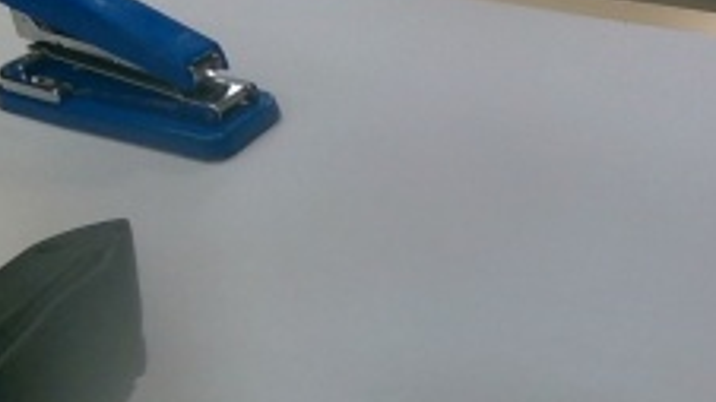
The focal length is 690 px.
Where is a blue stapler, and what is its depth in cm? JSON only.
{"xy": [118, 77], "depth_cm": 29.7}
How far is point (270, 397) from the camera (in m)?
0.186
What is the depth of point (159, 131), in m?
0.285
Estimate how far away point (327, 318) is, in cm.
21.0
